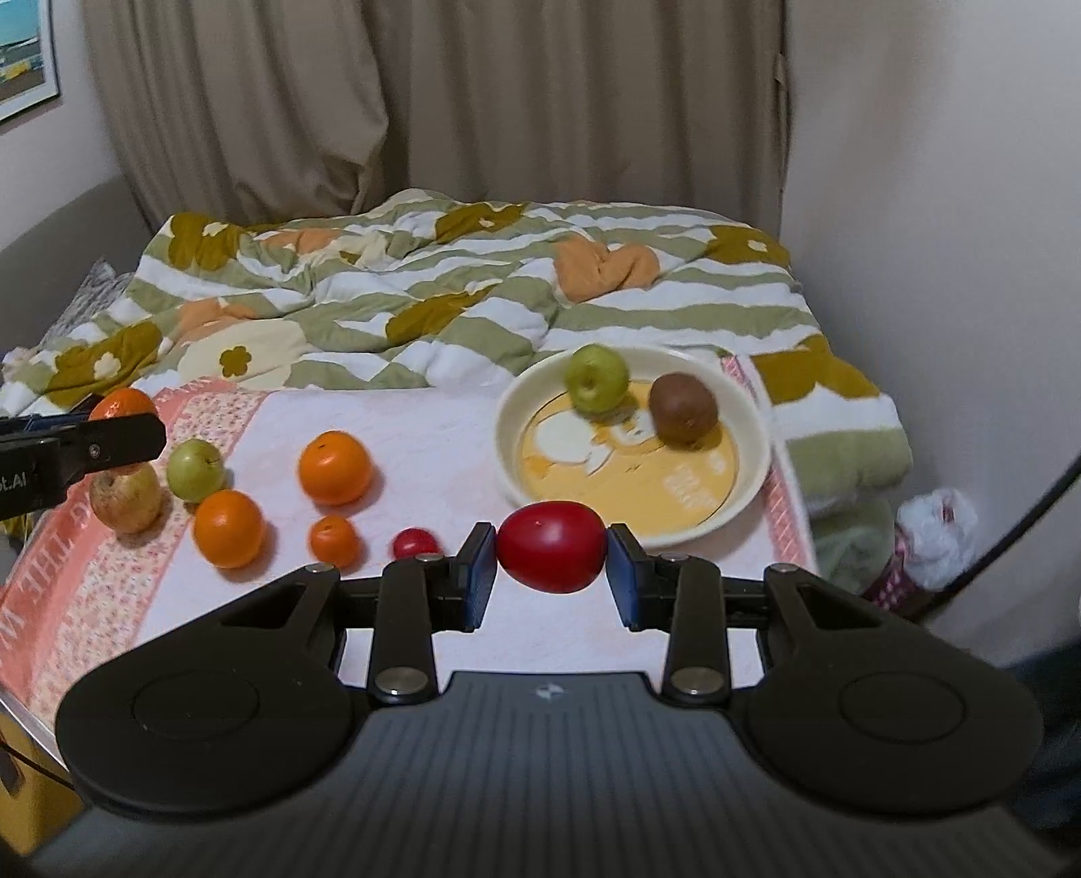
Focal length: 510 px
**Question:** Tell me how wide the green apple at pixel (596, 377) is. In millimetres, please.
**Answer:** 50 mm.

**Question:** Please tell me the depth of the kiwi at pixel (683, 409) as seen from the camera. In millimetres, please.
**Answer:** 352 mm.

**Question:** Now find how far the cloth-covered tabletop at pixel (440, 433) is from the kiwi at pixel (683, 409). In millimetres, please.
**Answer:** 191 mm.

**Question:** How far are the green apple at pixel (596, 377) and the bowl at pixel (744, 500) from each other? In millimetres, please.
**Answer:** 142 mm.

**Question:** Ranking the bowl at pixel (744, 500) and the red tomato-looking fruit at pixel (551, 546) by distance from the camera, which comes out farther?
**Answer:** The bowl.

